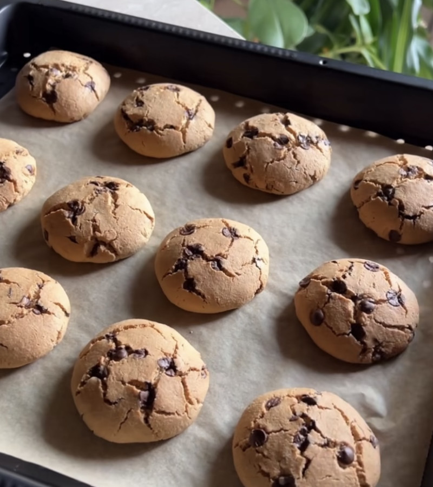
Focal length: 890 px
What distance separates the round cookie seen at (139,382) from the camera? I need it in inches.
Answer: around 16.0 inches
Quick one: depth of pixel (322,75)? I need it in inches.
Answer: around 20.1 inches
Pick the farther one: pixel (171,303) or pixel (318,413).
Answer: pixel (171,303)
how far is it pixel (318,413) to the round cookie seen at (139,382)
I need it in inches.
Answer: around 3.2 inches
What distance separates pixel (322,75) from pixel (171,303)? I need it in inches.
Answer: around 6.3 inches
Camera-to-pixel (116,358) range? I need it in inches.
Answer: around 16.3 inches
